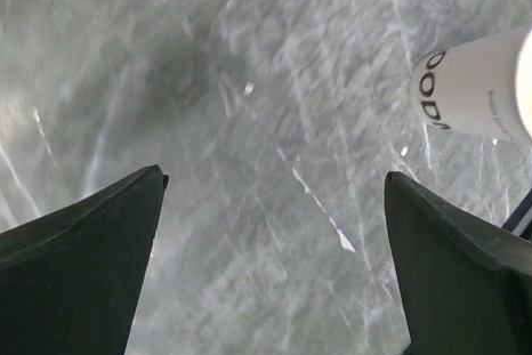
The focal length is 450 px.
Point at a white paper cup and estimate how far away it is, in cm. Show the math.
Pixel: (469, 87)
Opposite edges: (493, 37), (528, 142)
Size in the image = √((528 − 493)² + (142 − 37)²) = 111 px
Actual size ≈ 7.1 cm
Depth = focal length × actual size ÷ size in the image = 450 × 7.1 ÷ 111 = 28.8 cm
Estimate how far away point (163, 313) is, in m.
0.284
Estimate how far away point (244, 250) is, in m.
0.307
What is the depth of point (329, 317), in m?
0.339
